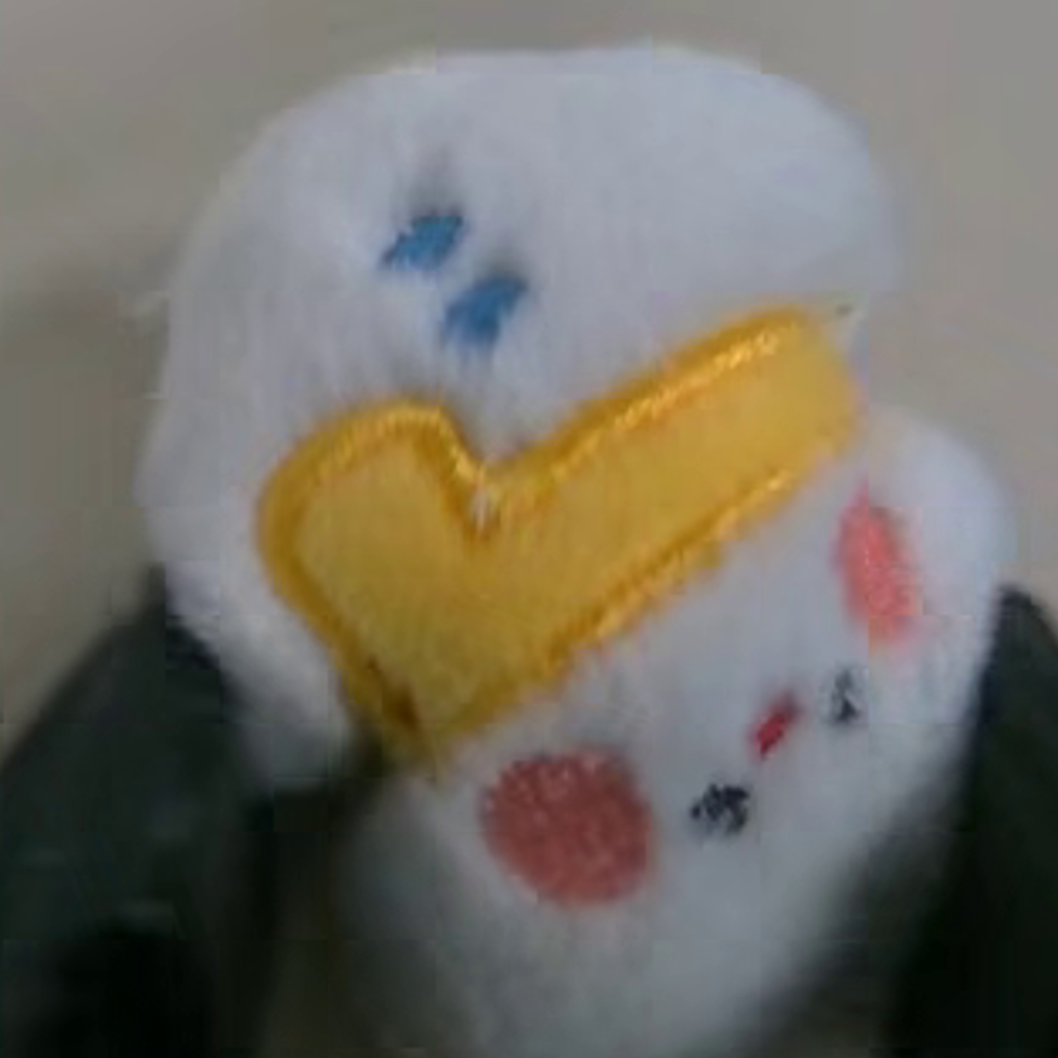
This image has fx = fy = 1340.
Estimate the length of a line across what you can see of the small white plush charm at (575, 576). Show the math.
Physical span ≈ 4.7 cm
Endpoints: (248, 702), (946, 435)
Span in pixels = √((946 - 248)² + (702 - 435)²) = 747 px
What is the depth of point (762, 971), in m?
0.07
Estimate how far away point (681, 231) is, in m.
0.08
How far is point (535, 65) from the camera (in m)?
0.09
